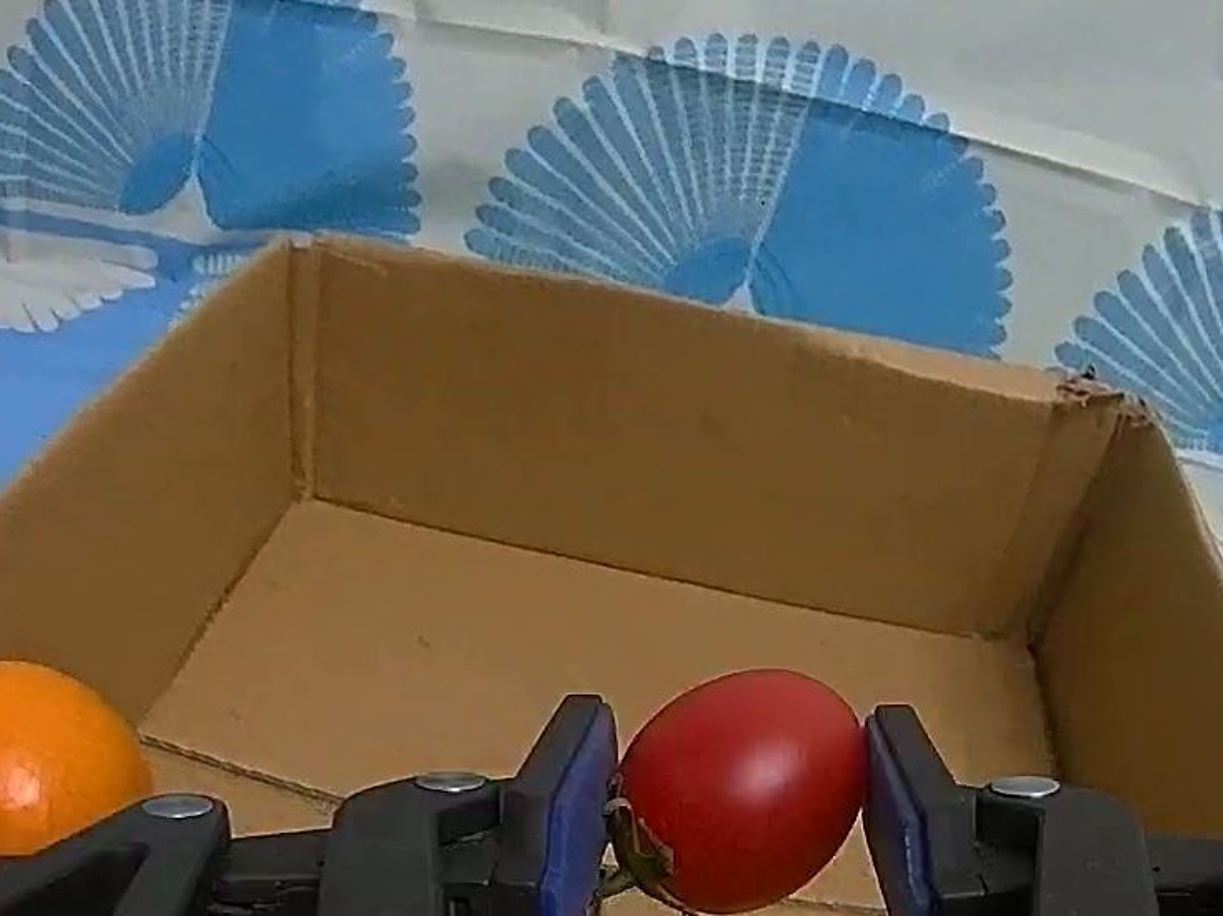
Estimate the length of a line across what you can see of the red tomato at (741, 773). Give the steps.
Actual size ≈ 2.9 cm
Edge pixels: (736, 671), (750, 911)
Size in the image = √((750 − 736)² + (911 − 671)²) = 240 px
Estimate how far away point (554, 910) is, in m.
0.101
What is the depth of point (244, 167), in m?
0.602
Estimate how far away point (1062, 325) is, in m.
0.620
